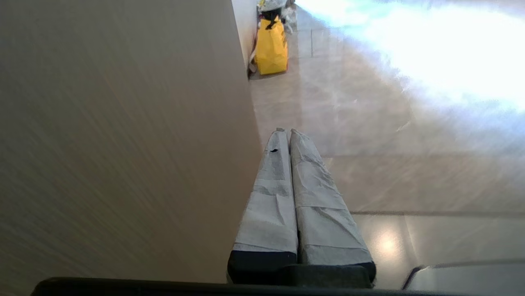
Q: What's your best estimate of how long the bag near x=272, y=44 is? (in metres) Leave out the unit.
A: 0.30
Q: Estimate, in the real 3D scene, the distance from the bag near x=272, y=44 to the hallway near x=400, y=91. (in metres) Leave out the unit.
A: 0.67
